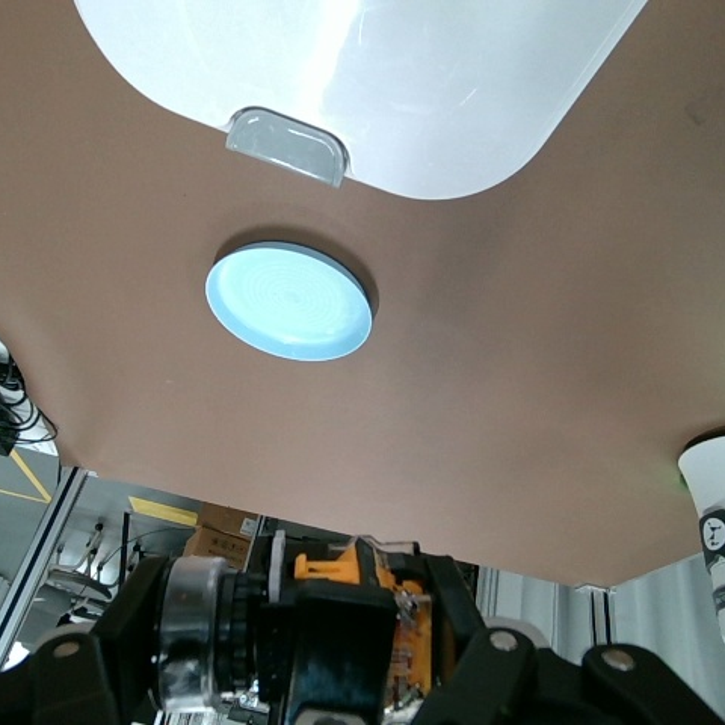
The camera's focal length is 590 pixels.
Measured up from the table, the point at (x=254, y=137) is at 0.155 m.
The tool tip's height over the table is 0.374 m.
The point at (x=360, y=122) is 0.152 m above the table.
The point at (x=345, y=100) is 0.152 m above the table.
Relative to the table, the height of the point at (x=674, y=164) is 0.000 m.
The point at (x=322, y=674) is 0.399 m above the table.
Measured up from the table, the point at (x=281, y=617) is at 0.390 m.
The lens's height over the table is 0.415 m.
